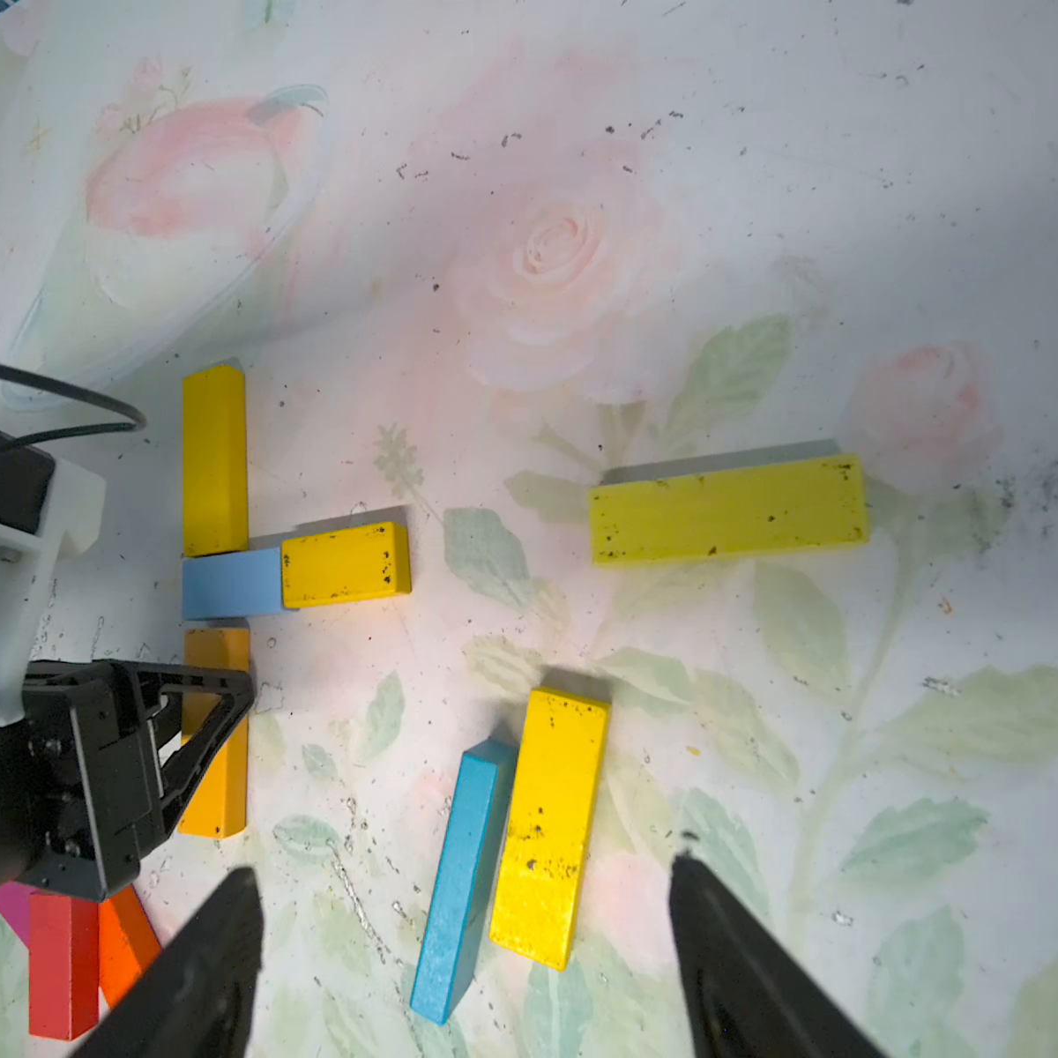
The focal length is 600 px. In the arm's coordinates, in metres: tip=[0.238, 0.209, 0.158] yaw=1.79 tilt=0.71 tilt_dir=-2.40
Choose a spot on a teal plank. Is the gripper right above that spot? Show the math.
Teal plank: at (467, 824)
Where the gripper would land: (593, 743)
Gap right in the image ~ -0.044 m
Gap up in the image ~ -0.029 m
Image right, in the arm's axes = (cos(yaw), sin(yaw)) = (cos(1.79), sin(1.79)) = (-0.217, 0.976)
Image up, in the arm's axes = (-sin(yaw), cos(yaw)) = (-0.976, -0.217)
Move = gap right * image right + gap up * image up = -0.044 * (-0.217, 0.976) + (-0.029) * (-0.976, -0.217) = (0.038, -0.037) m
Target = tip + move = (0.238, 0.209) + (0.038, -0.037) = (0.276, 0.172) m
Distance to move = sqrt(0.038**2 + (-0.037)**2) = 0.053 m
Lined up (within 0.02 m)? 0.053 >= 0.02, so no
